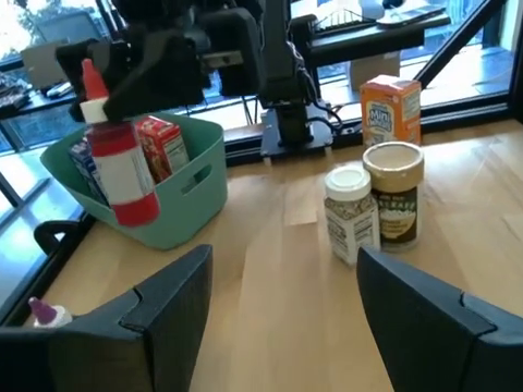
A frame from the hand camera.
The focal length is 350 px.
The white cap located at (349, 181) is located 10.0 inches from the end effector's fingertips.
The alignment correction needed for the small bottle located at (53, 316) in the gripper frame is 7.2 inches to the left and 5.6 inches down.
The small bottle located at (53, 316) appears at a camera distance of 11.9 inches.
